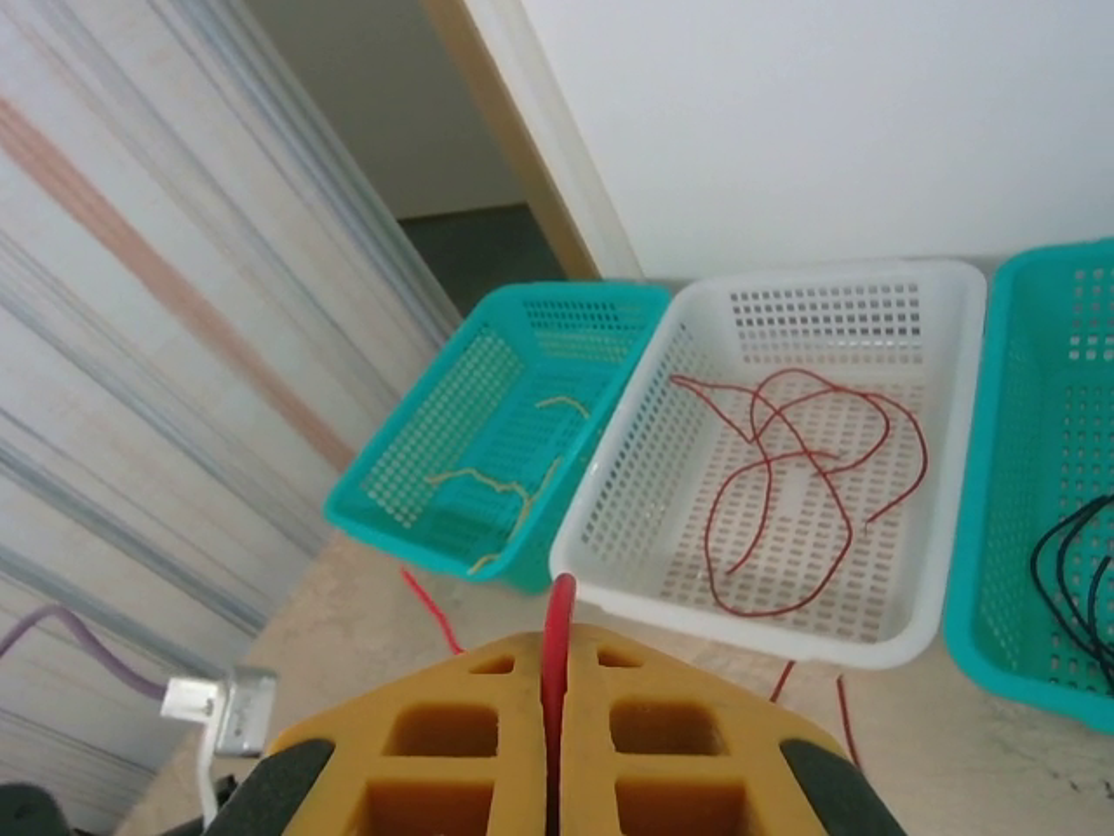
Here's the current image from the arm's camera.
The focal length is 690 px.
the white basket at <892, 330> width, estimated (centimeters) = 26.3
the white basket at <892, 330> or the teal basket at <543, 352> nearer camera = white basket
